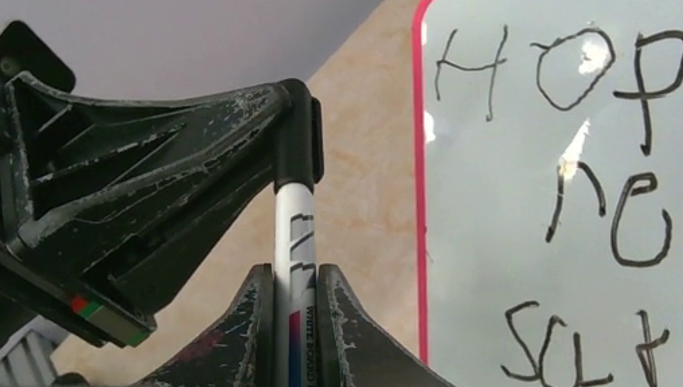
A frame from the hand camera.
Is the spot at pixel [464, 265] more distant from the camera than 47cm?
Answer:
no
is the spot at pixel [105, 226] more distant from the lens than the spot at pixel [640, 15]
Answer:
no
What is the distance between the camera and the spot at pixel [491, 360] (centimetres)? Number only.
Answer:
34.6
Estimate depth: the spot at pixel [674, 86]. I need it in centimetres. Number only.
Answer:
26.5
